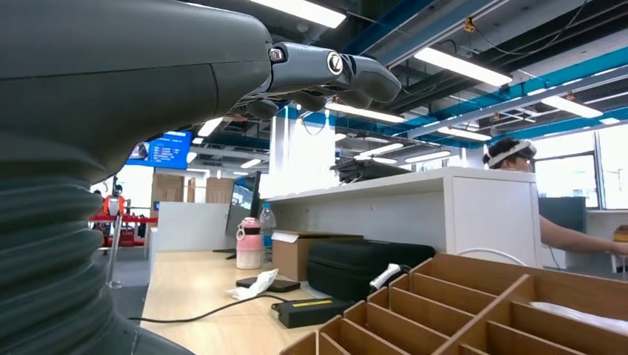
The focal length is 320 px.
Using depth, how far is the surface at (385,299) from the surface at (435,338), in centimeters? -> 7.8 centimeters.
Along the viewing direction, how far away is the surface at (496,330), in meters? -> 0.186 meters.
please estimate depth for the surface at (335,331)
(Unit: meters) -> 0.256 meters.
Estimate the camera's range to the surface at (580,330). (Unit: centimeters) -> 16.6 centimeters.
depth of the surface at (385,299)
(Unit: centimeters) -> 28.0 centimeters.
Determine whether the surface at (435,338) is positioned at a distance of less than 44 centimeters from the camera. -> Yes.
